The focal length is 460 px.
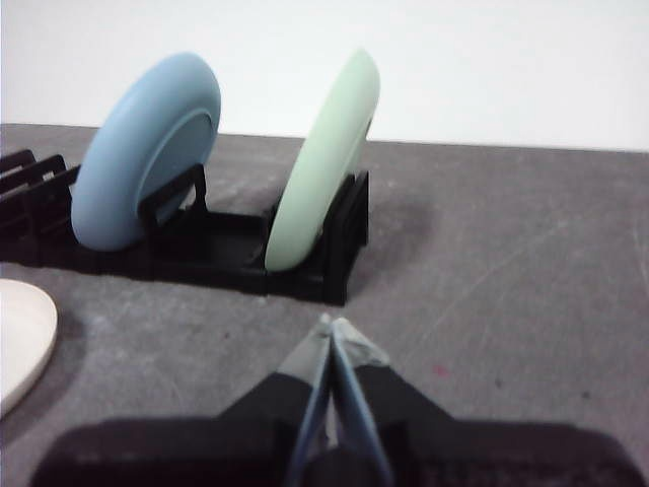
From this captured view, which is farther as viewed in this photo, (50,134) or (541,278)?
(50,134)

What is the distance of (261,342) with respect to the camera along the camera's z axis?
34.5 centimetres

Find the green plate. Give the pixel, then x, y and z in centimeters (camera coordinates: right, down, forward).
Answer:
(326,152), at (-0.4, -5.8, 29.7)

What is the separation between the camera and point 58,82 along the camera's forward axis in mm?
895

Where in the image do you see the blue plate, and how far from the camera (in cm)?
[142, 152], 34.8 cm

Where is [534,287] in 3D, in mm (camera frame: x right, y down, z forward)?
(174, 39, 394)

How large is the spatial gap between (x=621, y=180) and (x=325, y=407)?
0.621 metres

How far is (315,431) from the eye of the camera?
0.100 metres

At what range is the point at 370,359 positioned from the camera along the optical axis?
10.3 cm

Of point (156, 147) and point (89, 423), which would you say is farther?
point (156, 147)

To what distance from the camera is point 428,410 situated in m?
0.084

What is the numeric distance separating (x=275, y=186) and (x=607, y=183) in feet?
1.413

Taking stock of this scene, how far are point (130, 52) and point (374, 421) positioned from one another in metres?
0.918

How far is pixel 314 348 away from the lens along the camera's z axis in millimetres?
108

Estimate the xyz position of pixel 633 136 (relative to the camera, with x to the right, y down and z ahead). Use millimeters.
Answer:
(453, -160, 692)

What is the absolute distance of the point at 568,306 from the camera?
37.0cm

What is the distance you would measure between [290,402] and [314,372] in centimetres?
1.3

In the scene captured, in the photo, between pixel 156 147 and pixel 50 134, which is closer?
pixel 156 147

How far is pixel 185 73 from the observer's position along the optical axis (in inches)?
14.38
